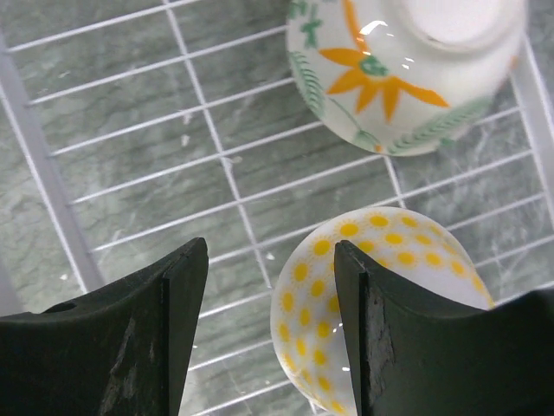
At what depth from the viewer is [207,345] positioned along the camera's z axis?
23.0cm

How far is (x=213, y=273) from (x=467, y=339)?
197 millimetres

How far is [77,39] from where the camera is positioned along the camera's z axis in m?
0.21

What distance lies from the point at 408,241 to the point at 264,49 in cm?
15.2

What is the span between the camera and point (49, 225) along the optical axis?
0.709 feet

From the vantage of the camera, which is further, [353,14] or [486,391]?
[353,14]

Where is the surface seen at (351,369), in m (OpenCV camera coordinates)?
(0.023, 0.056, 0.116)

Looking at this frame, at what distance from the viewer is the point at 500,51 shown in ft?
0.45

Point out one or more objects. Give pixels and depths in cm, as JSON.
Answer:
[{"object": "rack", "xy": [43, 172], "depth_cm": 21.4}]

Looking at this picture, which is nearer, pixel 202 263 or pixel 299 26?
pixel 202 263

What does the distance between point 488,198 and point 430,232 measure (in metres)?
0.11

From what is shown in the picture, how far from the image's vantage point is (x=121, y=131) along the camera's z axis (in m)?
0.22

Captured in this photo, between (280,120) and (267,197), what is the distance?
0.05 m

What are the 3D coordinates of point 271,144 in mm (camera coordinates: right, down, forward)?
(-8, -40, 226)

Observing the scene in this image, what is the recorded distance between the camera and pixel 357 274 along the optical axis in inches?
4.13

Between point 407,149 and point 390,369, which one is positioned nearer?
point 390,369

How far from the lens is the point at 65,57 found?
0.21 m

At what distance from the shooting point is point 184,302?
120 millimetres
